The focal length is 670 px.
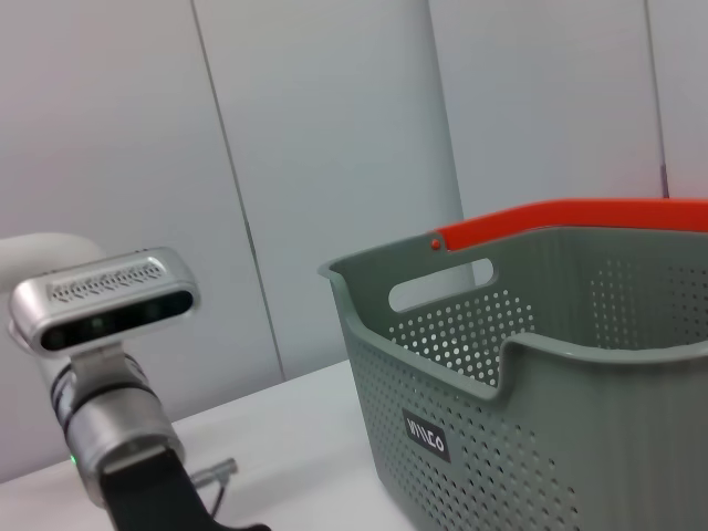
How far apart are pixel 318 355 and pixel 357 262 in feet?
1.25

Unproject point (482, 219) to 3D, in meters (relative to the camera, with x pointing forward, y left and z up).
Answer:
(0.636, -0.116, 0.046)

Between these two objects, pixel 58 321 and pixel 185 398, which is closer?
pixel 58 321

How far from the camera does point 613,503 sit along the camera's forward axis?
287mm

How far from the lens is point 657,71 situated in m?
0.56

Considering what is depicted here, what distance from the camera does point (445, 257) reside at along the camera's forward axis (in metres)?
0.62

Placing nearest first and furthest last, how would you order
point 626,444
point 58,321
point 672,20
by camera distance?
point 626,444
point 58,321
point 672,20

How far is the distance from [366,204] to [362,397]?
1.421 ft

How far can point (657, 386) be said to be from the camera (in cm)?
26.3

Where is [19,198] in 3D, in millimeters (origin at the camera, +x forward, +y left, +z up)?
(756, 382, 77)

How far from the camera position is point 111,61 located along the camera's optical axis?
2.536ft

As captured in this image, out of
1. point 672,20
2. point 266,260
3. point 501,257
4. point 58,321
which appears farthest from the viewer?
point 266,260

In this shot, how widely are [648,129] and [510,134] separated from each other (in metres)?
0.23

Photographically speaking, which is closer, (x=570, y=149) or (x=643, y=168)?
(x=643, y=168)

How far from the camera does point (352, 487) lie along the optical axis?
1.937ft

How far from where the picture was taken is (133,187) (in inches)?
31.65

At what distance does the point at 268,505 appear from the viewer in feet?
1.94

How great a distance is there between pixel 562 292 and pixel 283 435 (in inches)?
12.84

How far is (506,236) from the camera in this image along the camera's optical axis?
641mm

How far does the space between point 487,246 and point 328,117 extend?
349 millimetres

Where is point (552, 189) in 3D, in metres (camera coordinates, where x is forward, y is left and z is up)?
(0.754, -0.215, 0.087)

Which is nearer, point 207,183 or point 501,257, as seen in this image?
point 501,257

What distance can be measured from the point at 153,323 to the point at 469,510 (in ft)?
0.76
